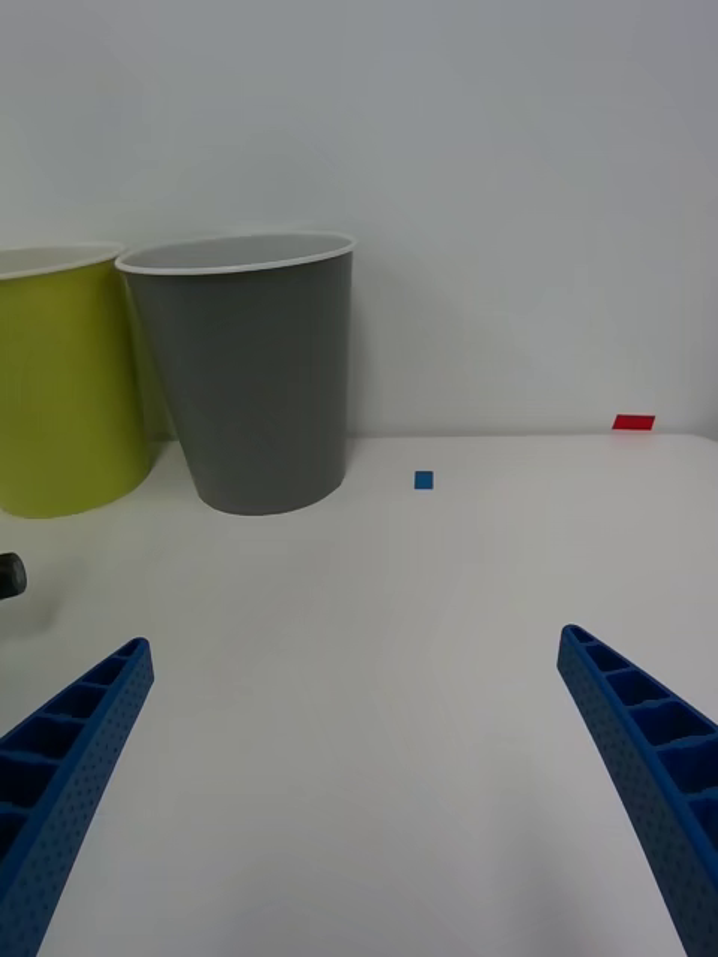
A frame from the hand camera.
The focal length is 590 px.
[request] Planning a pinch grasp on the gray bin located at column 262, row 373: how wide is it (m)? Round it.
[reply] 0.17 meters
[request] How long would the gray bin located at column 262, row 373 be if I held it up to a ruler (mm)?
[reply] 286 millimeters
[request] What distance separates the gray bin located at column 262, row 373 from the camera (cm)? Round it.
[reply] 48 centimeters
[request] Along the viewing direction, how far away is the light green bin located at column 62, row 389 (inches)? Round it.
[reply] 22 inches
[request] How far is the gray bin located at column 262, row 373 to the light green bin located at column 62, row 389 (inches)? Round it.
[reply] 8 inches
